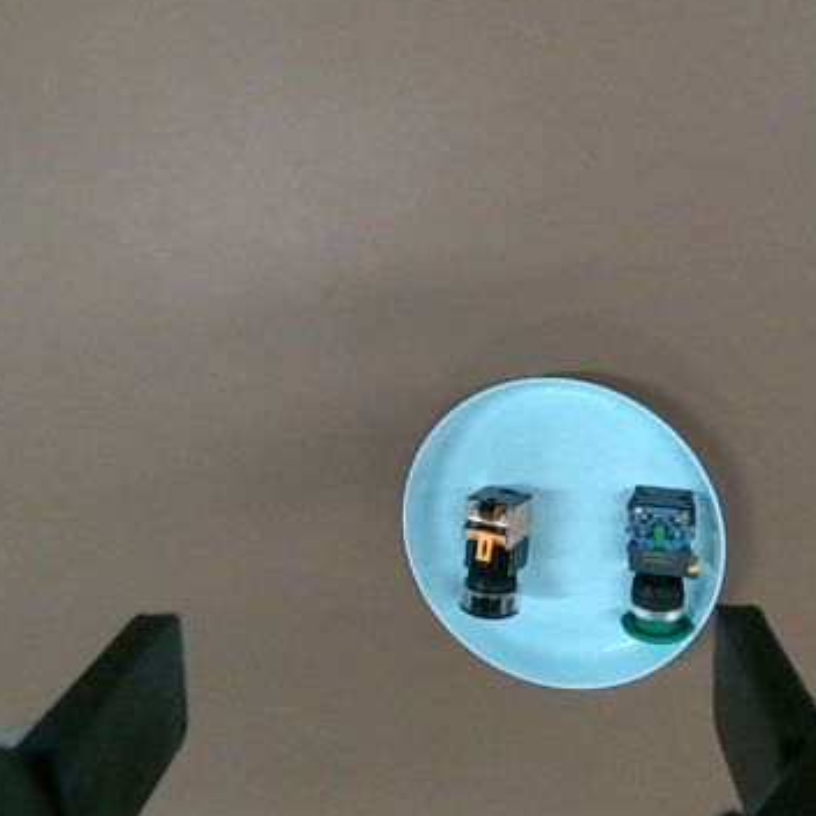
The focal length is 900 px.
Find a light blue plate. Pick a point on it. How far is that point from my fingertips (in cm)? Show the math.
Where the fingertips would meet: at (456, 630), depth ~ 16.4 cm
Light blue plate: at (564, 441), depth ~ 50.5 cm
Forward = object depth - fingertip depth = 50.5 - 16.4 = 34.1 cm
Right of the fingertips ~ 3.9 cm
Down from the fingertips ~ 2.3 cm
Distance = sqrt(forward**2 + right**2 + down**2) = sqrt(34.1**2 + 3.9**2 + 2.3**2) = 34.4 cm
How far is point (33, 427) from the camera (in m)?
0.608
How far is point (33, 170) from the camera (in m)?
0.577
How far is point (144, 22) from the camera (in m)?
0.540
